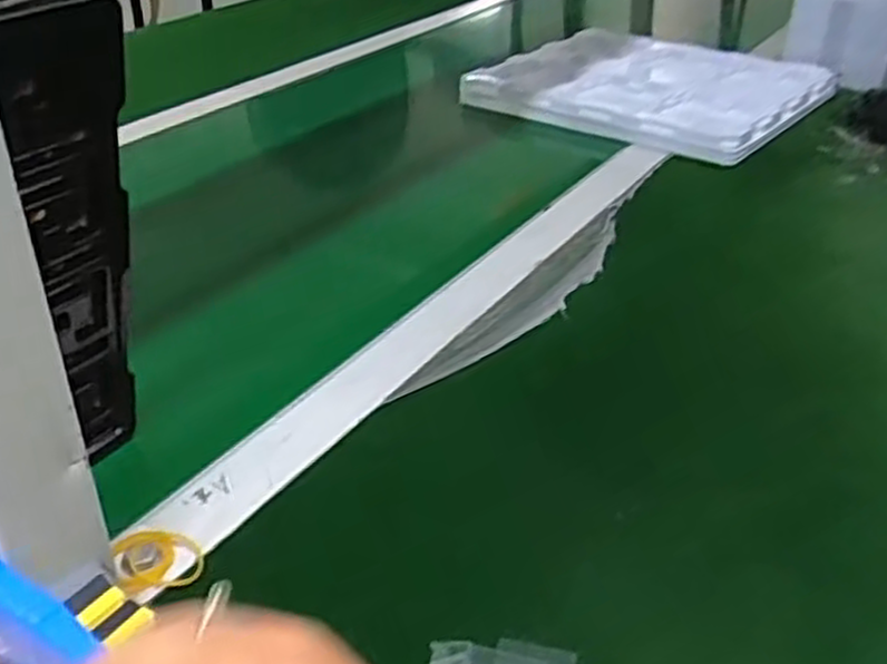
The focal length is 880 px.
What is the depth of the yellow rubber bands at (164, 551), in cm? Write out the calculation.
Opposite edges: (113, 561), (204, 561)
Real size ≈ 4.1 cm
Size in the image = 204 - 113 = 91 px
Distance = focal length · real size / size in the image = 880 · 4.1 / 91 = 39.6 cm
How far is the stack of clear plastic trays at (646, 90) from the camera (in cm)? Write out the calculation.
Opposite edges: (465, 72), (792, 126)
Real size ≈ 34.8 cm
Size in the image = √((792 - 465)² + (126 - 72)²) = 331 px
Distance = focal length · real size / size in the image = 880 · 34.8 / 331 = 92.5 cm
